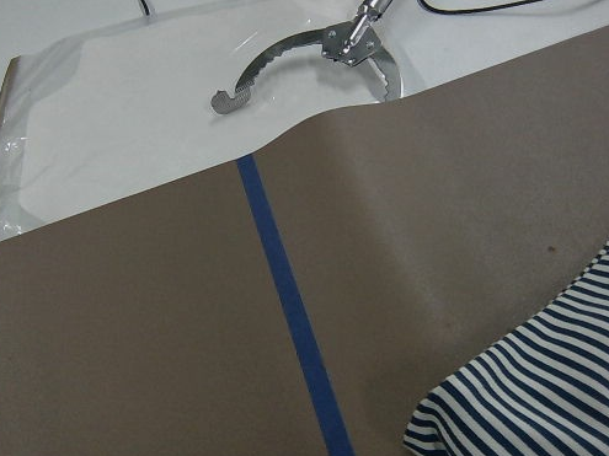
Input: distance from camera to the point at column 530, row 176 in millimeters? Answer in JSON.
Output: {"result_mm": 287}
Input: distance from camera to the point at column 315, row 170 in millimeters? Answer in JSON.
Output: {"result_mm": 310}
Input: distance from camera to the point at column 350, row 84 in millimeters? Answer in JSON.
Output: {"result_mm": 481}
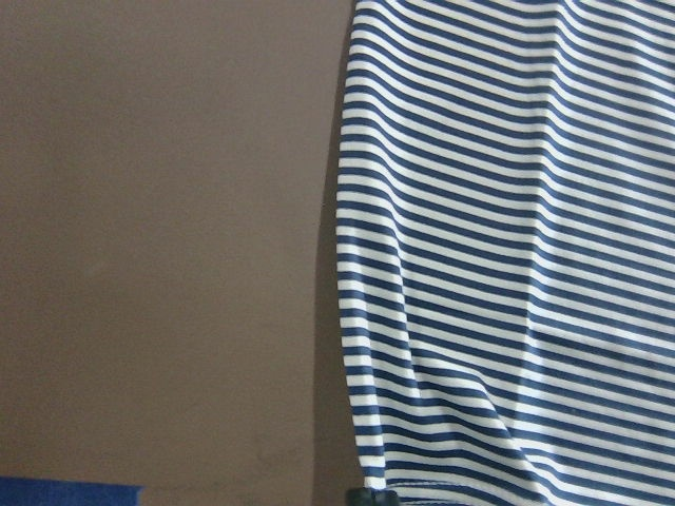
Input: distance from camera to the point at column 316, row 216 in millimeters? Answer in JSON.
Output: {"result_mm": 186}
Input: distance from camera to the point at column 516, row 446 in millimeters? Answer in JSON.
Output: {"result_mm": 180}
Input: distance from camera to the point at column 62, row 140 in millimeters? Answer in JSON.
Output: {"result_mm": 177}
